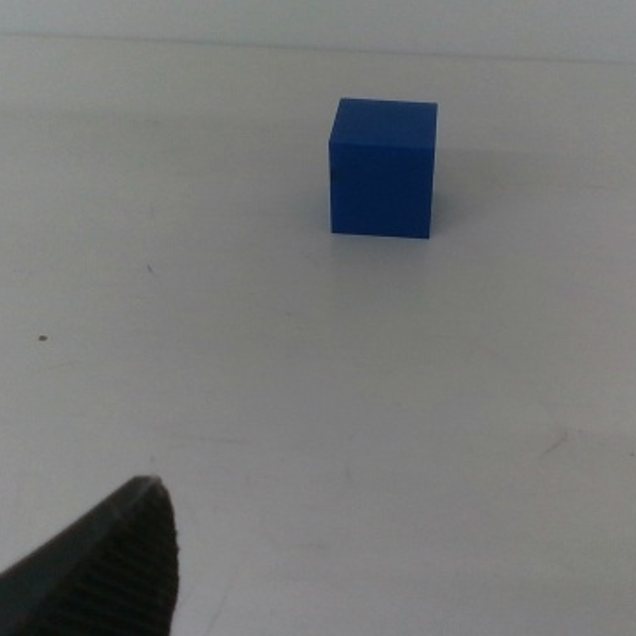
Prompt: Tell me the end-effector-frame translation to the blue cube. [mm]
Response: 6 millimeters left, then 5 millimeters up, then 287 millimeters forward

